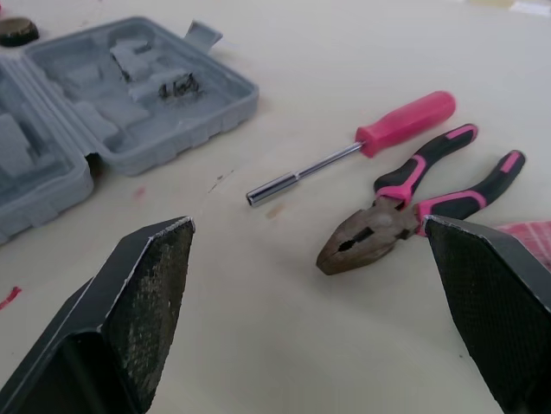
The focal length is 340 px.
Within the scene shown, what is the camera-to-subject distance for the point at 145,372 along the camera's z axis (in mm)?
66

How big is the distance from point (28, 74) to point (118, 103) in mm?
91

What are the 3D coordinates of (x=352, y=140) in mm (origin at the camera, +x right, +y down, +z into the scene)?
(55, -48, 244)

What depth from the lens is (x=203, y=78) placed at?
282 millimetres

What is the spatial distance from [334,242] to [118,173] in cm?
14.4

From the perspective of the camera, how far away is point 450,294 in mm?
87

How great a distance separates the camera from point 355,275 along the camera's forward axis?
0.567 ft

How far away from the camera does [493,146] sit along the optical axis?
239 millimetres

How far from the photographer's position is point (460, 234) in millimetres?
80

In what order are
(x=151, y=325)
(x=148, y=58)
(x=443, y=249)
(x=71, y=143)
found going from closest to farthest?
(x=151, y=325) → (x=443, y=249) → (x=71, y=143) → (x=148, y=58)

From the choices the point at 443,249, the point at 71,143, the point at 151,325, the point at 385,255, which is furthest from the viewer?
the point at 71,143

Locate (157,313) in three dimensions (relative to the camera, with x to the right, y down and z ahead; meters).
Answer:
(-0.025, 0.022, 0.072)

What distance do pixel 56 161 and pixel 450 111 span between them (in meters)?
0.269

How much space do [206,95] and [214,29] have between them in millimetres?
84

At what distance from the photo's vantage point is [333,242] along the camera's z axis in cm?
17.2

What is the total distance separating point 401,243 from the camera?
18.5 centimetres

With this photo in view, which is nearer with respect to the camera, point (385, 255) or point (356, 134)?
point (385, 255)

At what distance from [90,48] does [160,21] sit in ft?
0.336

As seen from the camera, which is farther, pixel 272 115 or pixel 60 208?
pixel 272 115

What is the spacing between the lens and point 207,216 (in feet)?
0.655

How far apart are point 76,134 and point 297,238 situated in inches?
6.37

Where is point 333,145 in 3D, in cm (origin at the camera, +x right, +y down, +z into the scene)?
(4.1, -4.4, 24.0)

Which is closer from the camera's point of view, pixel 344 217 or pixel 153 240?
pixel 153 240
